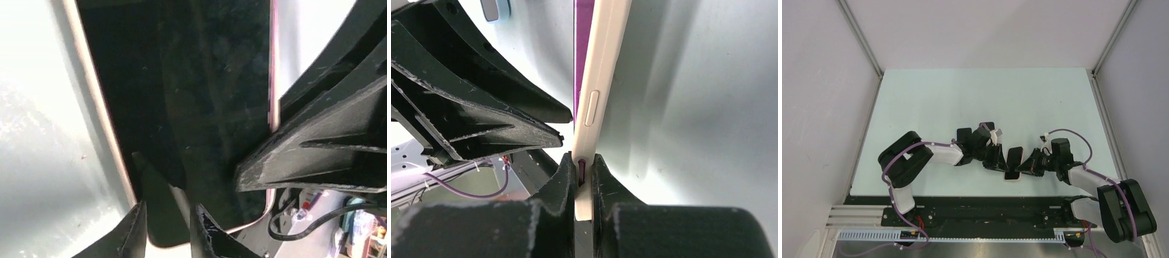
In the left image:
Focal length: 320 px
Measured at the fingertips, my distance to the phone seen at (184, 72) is 0.062 m.
